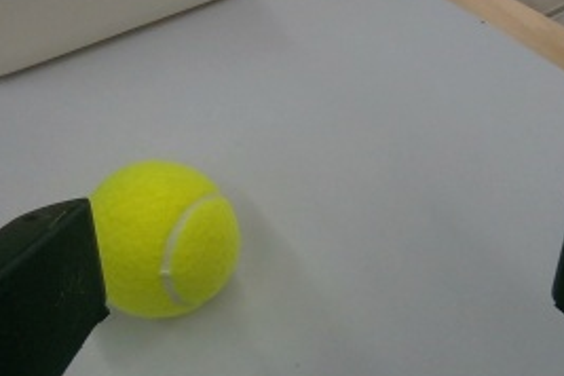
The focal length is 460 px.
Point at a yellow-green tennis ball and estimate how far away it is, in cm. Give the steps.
Pixel: (163, 212)
Endpoints: (155, 162), (181, 314)
Apparent size = √((181 - 155)² + (314 - 162)²) = 154 px
Physical size ≈ 6.2 cm
Distance from the camera = focal length × physical size / apparent size = 460 × 6.2 / 154 = 18.5 cm
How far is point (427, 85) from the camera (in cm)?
32.4
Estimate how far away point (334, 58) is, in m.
0.335
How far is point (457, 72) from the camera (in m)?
0.336
